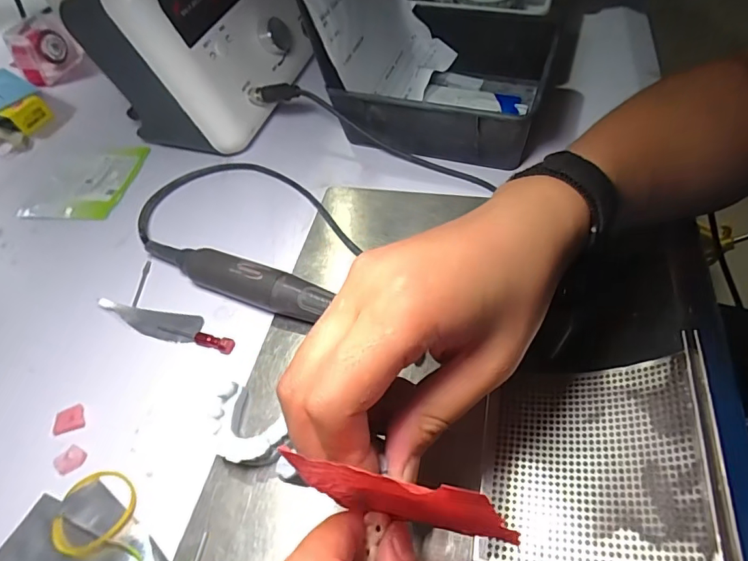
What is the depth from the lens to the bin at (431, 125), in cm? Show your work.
Edges: (329, 100), (535, 116)
Actual size across the view ≈ 18.8 cm
Size in pixels = √((535 − 329)² + (116 − 100)²) = 207 px
Focal length ≈ 480 px
Distance from the camera = focal length × actual size / size in pixels = 480 × 18.8 / 207 = 43.6 cm
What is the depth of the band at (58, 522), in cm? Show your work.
Edges: (128, 477), (57, 551)
Actual size across the view ≈ 5.5 cm
Size in pixels = √((128 − 57)² + (551 − 477)²) = 103 px
Distance from the camera = focal length × actual size / size in pixels = 480 × 5.5 / 103 = 25.6 cm
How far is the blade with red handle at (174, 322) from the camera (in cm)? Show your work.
Edges: (105, 310), (229, 338)
Actual size across the view ≈ 8.7 cm
Size in pixels = √((229 − 105)² + (338 − 310)²) = 127 px
Distance from the camera = focal length × actual size / size in pixels = 480 × 8.7 / 127 = 32.9 cm
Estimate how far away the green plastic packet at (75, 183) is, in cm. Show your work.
Edges: (16, 214), (149, 148)
Actual size across the view ≈ 13.9 cm
Size in pixels = √((149 − 16)² + (214 − 148)²) = 148 px
Distance from the camera = focal length × actual size / size in pixels = 480 × 13.9 / 148 = 45.1 cm
